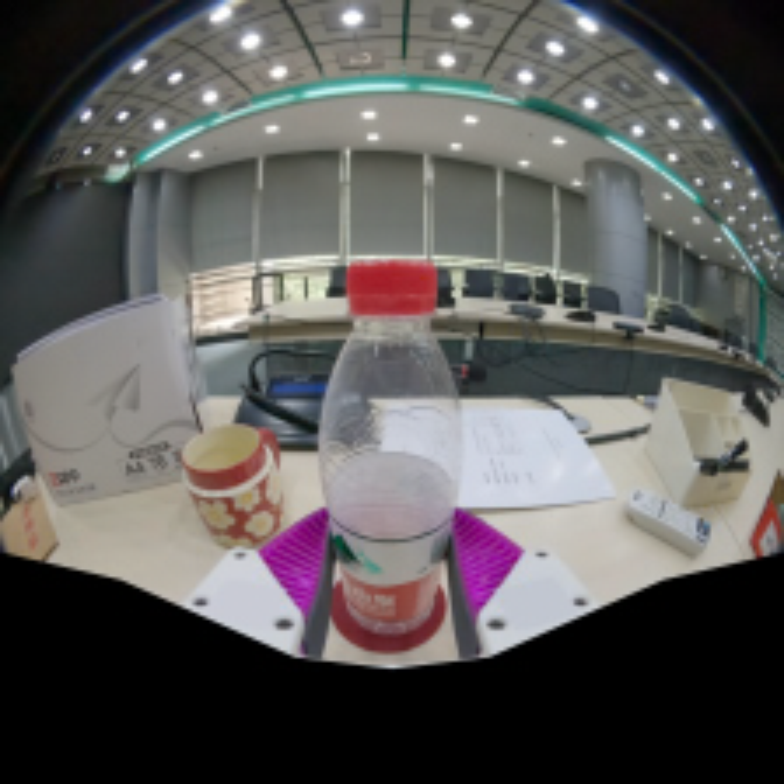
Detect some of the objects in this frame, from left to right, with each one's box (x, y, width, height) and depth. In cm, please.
- red floral mug: [182, 424, 102, 126]; 20.8 cm
- black office chair: [326, 266, 20, 32]; 419.9 cm
- red round coaster: [332, 581, 112, 73]; 17.6 cm
- white paper sheet: [458, 410, 158, 101]; 35.8 cm
- black office chair: [462, 270, 32, 28]; 436.8 cm
- black office chair: [500, 273, 32, 28]; 450.4 cm
- black office chair: [536, 273, 20, 31]; 471.5 cm
- black office chair: [564, 280, 20, 28]; 502.4 cm
- black office chair: [588, 287, 32, 28]; 267.2 cm

